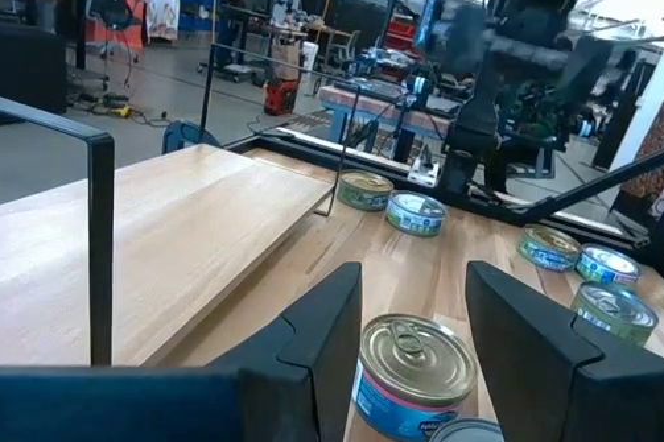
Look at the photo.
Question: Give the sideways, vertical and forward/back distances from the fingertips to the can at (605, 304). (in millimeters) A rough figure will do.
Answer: right by 239 mm, down by 206 mm, forward by 313 mm

